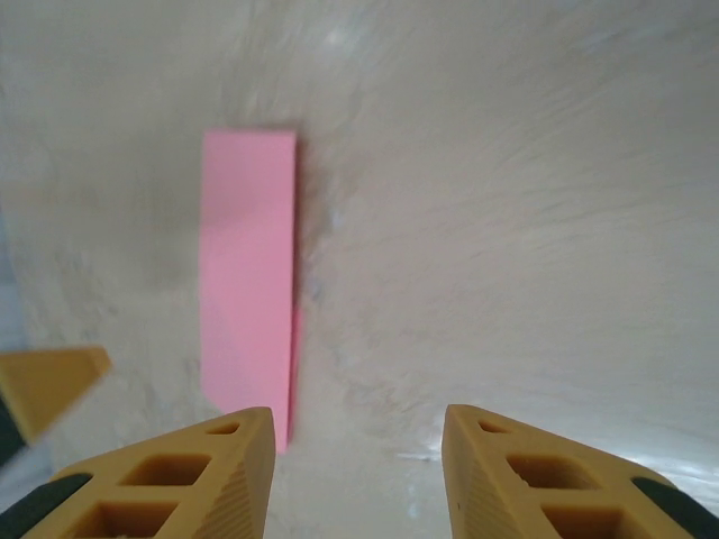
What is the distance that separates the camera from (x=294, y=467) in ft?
0.940

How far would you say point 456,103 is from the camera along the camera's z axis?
18.9 cm

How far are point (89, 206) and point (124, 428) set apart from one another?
0.223 meters

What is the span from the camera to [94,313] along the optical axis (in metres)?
0.446

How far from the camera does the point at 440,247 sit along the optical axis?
0.666 ft

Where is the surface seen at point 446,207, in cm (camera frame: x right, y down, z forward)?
(4.0, -2.7, 19.9)

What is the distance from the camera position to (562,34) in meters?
0.161

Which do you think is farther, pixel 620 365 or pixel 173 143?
pixel 173 143

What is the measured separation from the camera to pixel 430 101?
7.73 inches

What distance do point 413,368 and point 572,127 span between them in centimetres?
12.8

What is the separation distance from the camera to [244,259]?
0.950 ft

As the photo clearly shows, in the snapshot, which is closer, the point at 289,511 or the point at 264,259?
the point at 264,259

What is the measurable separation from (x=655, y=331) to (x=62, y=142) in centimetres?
51.5

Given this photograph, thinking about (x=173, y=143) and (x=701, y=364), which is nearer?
(x=701, y=364)

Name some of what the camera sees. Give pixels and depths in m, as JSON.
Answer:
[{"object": "orange wedge", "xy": [51, 383], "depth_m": 0.184}]

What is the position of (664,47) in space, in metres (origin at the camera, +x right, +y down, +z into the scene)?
(0.101, -0.072, 0.144)

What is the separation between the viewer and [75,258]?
18.02 inches

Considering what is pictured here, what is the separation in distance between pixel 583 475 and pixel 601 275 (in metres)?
0.117
